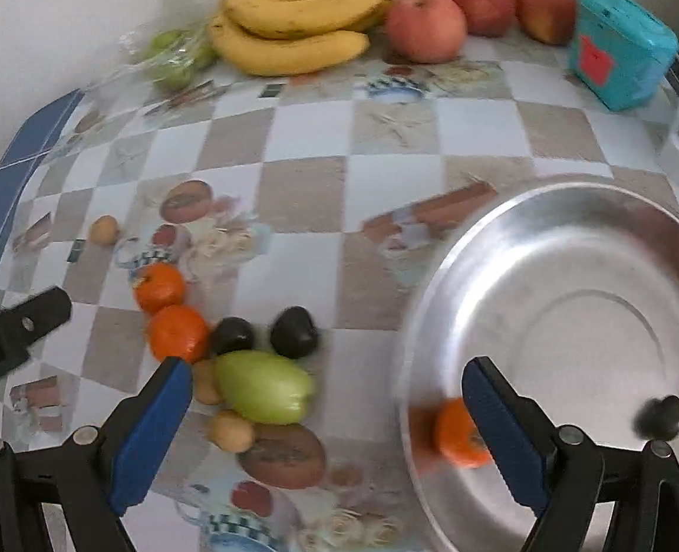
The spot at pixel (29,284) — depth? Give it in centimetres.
28.6 centimetres.

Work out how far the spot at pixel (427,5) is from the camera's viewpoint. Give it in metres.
0.236 metres.

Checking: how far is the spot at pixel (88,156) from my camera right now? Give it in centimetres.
33.4 centimetres.

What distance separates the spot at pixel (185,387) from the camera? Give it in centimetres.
10.4 centimetres.

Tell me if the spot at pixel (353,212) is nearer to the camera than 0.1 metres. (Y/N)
N.

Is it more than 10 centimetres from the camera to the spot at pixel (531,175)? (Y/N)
Y.

